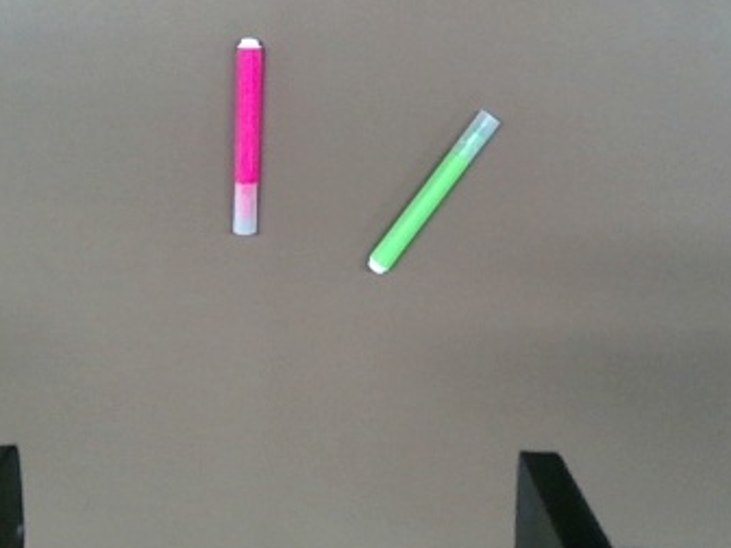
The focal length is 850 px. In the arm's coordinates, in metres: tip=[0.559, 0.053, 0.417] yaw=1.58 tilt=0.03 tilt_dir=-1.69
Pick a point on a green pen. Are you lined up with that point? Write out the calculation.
Green pen: at (455, 162)
Going straight down, the gripper lands at: (332, 184)
Error right in the image ≈ 0.084 m
Error up in the image ≈ 0.016 m
Image right, in the arm's axes = (cos(yaw), sin(yaw)) = (cos(1.58), sin(1.58)) = (-0.009, 1.000)
Image up, in the arm's axes = (-sin(yaw), cos(yaw)) = (-1.000, -0.009)
Move = error right · image right + error up · image up = 0.084 · (-0.009, 1.000) + 0.016 · (-1.000, -0.009) = (-0.017, 0.084) m
Target = tip + move = (0.559, 0.053) + (-0.017, 0.084) = (0.542, 0.137) m
Length of the move = √((-0.017)² + 0.084²) = 0.086 m
Lined up (within 0.02 m)? 0.086 ≥ 0.02, so no
